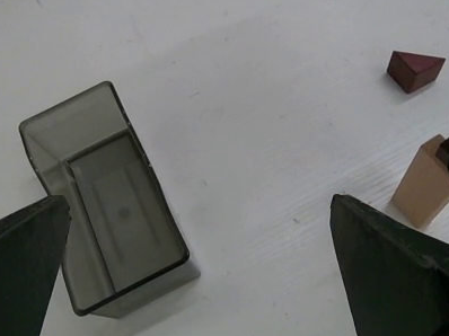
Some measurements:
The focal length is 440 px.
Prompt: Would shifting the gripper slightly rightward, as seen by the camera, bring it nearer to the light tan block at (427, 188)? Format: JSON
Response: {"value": "yes"}

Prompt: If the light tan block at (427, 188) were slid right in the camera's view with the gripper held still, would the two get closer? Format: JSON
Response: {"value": "no"}

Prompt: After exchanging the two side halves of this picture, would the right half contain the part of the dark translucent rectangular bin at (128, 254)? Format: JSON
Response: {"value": "yes"}

